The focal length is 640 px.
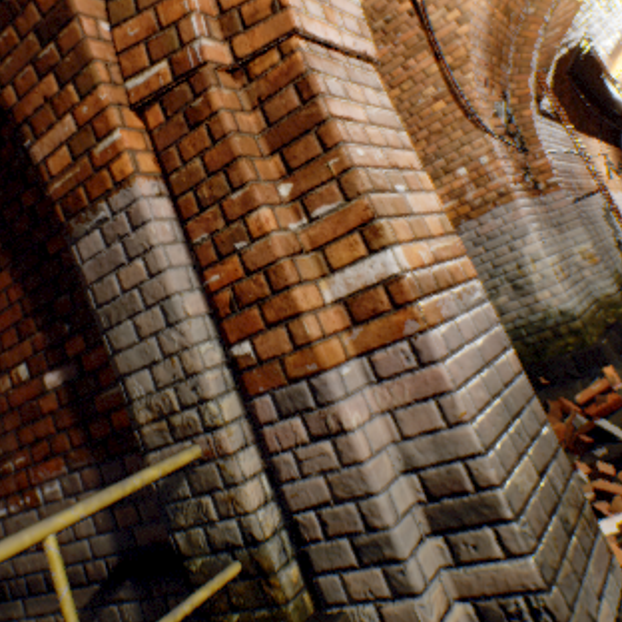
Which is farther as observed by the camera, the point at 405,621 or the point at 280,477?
the point at 280,477

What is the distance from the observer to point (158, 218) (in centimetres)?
224

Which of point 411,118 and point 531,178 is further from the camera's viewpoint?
point 531,178

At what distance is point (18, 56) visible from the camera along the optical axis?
7.69ft

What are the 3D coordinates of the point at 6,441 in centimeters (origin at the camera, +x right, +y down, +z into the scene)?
(-151, 63, 318)

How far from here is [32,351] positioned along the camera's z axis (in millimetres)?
2985

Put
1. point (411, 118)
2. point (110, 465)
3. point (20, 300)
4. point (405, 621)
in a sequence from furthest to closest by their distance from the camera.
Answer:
1. point (411, 118)
2. point (20, 300)
3. point (110, 465)
4. point (405, 621)

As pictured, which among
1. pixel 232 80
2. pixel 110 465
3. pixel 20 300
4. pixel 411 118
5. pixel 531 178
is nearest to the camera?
pixel 232 80

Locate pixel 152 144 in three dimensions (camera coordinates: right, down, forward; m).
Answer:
(-0.60, -0.63, 2.29)

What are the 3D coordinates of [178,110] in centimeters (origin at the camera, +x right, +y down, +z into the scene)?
(-48, -73, 220)

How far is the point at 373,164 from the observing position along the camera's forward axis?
87.4 inches

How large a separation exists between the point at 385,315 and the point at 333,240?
296mm

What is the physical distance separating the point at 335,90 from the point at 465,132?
4968 millimetres

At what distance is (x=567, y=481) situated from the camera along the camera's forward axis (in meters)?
2.49

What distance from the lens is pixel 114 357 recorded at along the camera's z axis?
95.2 inches

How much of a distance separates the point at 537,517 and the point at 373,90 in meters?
1.59

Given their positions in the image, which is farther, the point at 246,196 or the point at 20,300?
the point at 20,300

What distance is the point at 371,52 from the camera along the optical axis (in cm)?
260

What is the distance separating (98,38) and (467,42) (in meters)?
5.04

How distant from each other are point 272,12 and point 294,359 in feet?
3.91

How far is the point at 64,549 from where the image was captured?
3.04m

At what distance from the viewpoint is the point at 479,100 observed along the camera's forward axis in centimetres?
668

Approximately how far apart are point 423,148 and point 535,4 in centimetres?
242
